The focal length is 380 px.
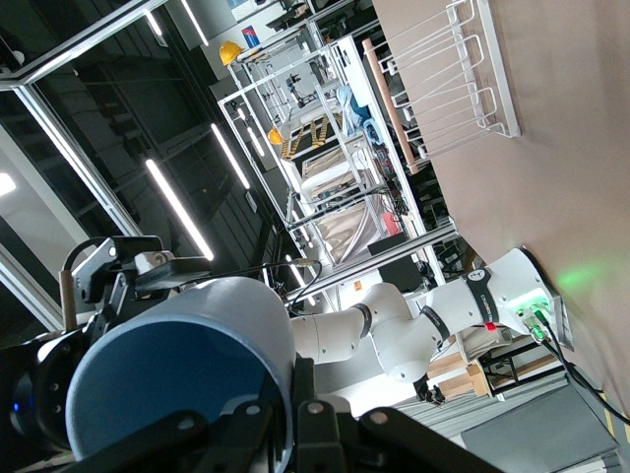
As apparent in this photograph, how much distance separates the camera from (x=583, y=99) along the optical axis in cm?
46.2

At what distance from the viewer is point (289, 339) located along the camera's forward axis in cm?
16.5

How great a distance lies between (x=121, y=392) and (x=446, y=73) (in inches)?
36.24

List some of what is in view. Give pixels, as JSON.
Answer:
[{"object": "cup holder", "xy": [443, 80]}]

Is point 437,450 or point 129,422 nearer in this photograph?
point 437,450

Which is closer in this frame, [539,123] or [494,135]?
[539,123]

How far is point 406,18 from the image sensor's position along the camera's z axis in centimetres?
95.6

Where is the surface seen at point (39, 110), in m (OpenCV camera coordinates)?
(-0.990, -0.453, 1.345)

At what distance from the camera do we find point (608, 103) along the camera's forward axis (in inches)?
16.65

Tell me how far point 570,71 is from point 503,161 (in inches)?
13.42

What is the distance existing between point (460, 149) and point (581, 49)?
63.7 cm

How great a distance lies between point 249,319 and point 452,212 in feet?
4.94

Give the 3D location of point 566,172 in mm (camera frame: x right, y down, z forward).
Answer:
(377, -99, 572)

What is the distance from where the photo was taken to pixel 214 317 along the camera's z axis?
5.14 inches

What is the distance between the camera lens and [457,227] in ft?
5.12

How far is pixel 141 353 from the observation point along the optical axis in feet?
0.55

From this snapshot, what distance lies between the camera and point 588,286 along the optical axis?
2.147ft

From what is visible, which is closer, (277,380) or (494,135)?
(277,380)
